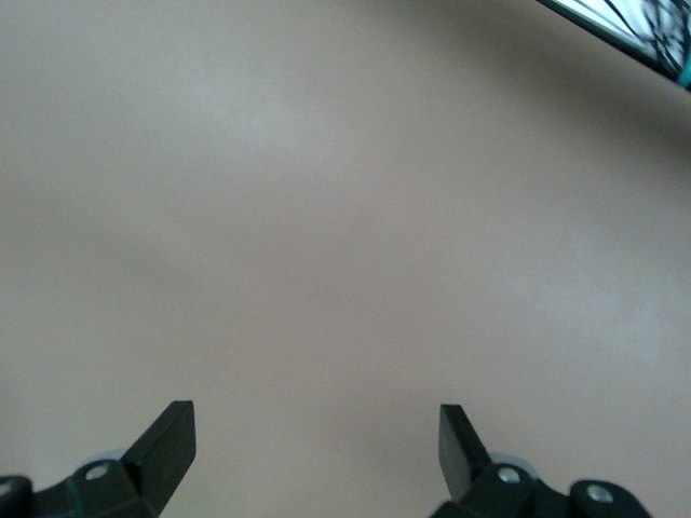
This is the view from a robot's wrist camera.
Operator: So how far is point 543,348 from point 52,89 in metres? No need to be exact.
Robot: Around 0.78 meters.
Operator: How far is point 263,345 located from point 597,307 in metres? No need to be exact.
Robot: Around 0.47 meters.
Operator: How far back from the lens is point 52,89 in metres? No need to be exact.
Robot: Around 0.58 meters.
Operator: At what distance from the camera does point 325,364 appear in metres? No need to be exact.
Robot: Around 0.59 meters.
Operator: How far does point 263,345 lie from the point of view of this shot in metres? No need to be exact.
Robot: Around 0.59 meters.
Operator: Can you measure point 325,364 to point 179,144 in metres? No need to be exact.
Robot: Around 0.37 meters.
